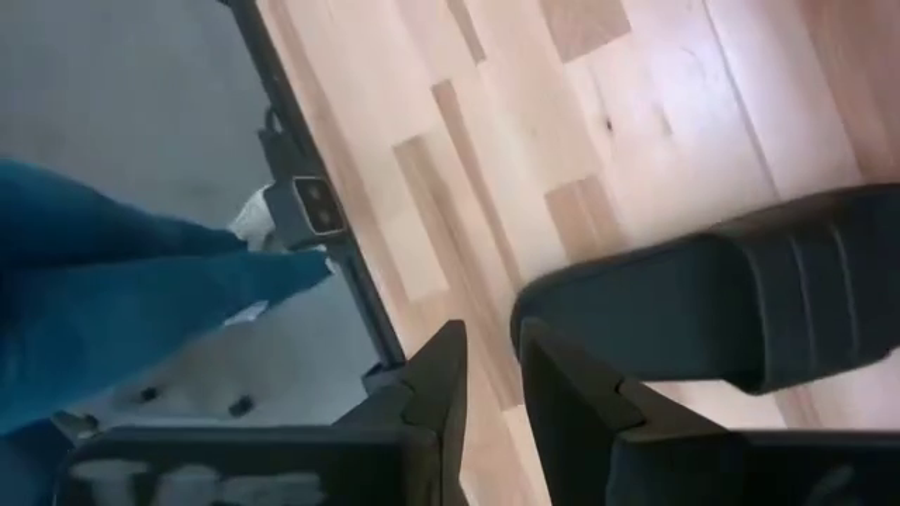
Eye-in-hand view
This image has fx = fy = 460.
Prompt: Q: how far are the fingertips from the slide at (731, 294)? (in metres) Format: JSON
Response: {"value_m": 0.213}

